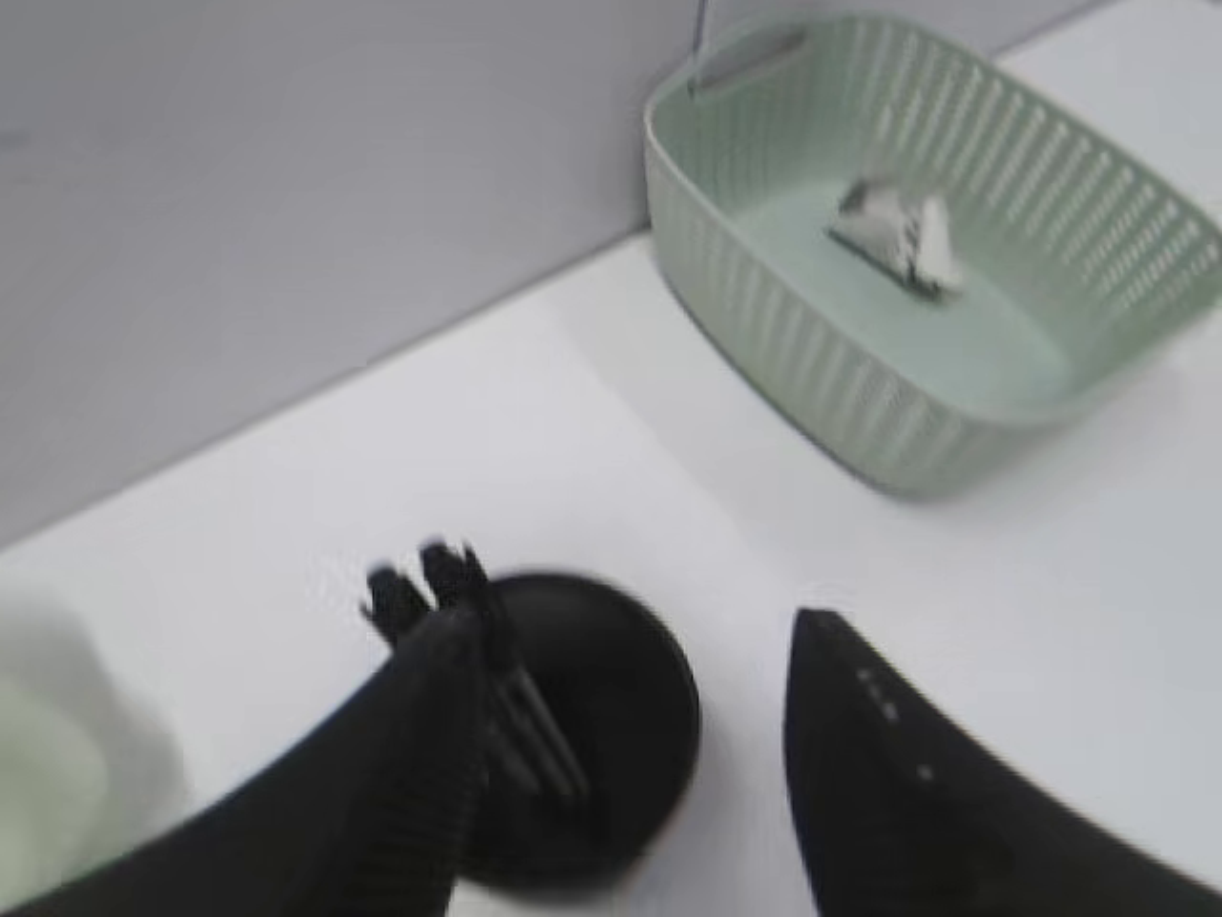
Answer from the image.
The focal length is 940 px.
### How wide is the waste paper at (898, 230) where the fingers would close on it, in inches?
1.6

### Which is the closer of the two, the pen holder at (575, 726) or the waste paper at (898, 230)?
pen holder

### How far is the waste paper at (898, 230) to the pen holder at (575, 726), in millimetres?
291

